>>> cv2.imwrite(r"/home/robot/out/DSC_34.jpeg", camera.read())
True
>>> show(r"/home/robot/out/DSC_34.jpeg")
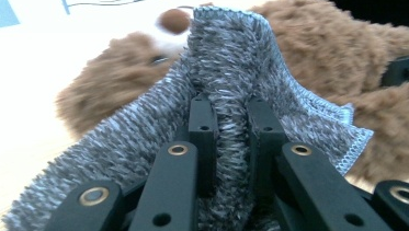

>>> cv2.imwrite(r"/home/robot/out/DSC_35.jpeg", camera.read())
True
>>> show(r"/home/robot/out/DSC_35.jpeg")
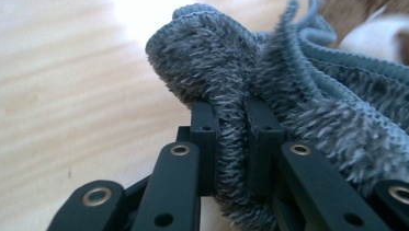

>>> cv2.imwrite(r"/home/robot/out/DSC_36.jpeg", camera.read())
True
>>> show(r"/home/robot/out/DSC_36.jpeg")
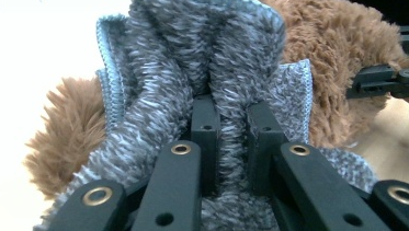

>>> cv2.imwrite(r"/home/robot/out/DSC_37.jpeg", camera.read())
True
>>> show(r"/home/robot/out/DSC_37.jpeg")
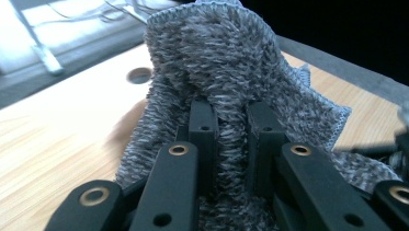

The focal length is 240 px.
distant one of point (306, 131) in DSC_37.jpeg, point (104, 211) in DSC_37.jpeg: point (306, 131) in DSC_37.jpeg
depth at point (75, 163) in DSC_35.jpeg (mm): 189
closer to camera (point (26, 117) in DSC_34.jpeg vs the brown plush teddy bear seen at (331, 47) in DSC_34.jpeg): brown plush teddy bear seen at (331, 47) in DSC_34.jpeg
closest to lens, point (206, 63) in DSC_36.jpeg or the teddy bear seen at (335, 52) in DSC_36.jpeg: point (206, 63) in DSC_36.jpeg
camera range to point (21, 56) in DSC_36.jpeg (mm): 268
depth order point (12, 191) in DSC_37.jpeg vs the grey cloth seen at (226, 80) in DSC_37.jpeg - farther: point (12, 191) in DSC_37.jpeg
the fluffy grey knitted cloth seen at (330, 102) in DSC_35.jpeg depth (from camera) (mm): 92
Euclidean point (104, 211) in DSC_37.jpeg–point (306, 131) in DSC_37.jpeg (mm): 101
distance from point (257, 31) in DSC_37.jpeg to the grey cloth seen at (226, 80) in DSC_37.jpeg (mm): 27
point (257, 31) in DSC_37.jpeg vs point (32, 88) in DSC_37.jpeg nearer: point (257, 31) in DSC_37.jpeg
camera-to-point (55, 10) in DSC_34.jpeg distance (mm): 1666
